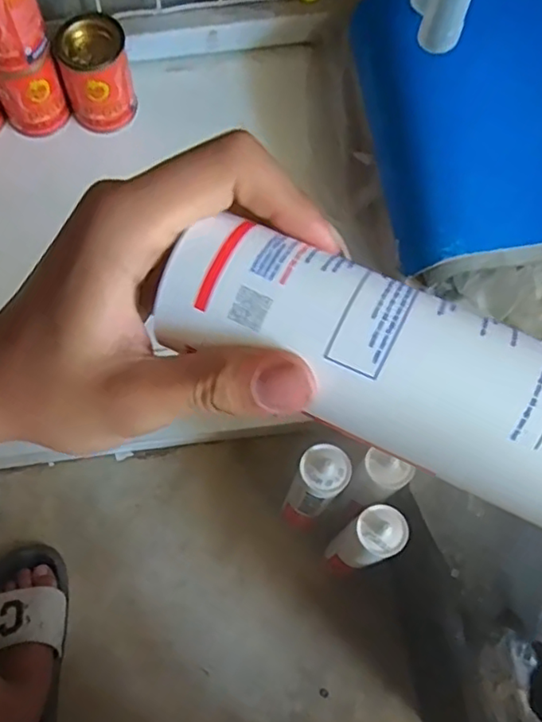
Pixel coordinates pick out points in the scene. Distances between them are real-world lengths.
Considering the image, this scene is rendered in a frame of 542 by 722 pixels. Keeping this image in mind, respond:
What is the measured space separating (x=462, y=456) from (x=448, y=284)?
29.8cm

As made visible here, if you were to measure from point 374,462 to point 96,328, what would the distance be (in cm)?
45.1

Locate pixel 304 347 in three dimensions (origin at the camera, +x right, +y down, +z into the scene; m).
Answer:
(0.009, -0.003, 0.170)

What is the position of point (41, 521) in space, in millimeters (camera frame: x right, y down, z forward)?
(-308, 216, 738)

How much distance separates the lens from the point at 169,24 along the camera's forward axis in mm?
542

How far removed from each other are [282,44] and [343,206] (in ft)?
0.56

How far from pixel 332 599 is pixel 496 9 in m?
0.60

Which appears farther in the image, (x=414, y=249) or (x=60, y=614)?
(x=60, y=614)

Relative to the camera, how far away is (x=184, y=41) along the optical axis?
0.55 meters

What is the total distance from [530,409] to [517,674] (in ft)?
1.58

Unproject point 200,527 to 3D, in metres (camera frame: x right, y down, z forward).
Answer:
(-0.093, 0.221, 0.741)

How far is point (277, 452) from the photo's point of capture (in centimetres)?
75.6

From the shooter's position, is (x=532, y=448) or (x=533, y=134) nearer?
(x=532, y=448)

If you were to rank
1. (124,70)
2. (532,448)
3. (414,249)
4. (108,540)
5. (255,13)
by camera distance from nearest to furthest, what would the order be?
(532,448) < (414,249) < (124,70) < (255,13) < (108,540)

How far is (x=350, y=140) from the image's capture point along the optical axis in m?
0.52

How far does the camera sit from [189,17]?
0.54 meters

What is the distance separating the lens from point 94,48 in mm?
483

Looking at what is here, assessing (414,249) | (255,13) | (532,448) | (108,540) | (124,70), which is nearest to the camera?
(532,448)

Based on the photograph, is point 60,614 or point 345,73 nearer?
point 345,73

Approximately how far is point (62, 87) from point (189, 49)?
4.94 inches

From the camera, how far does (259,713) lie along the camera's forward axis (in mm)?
662

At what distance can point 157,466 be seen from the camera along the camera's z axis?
0.77m

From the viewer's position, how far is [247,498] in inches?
29.47
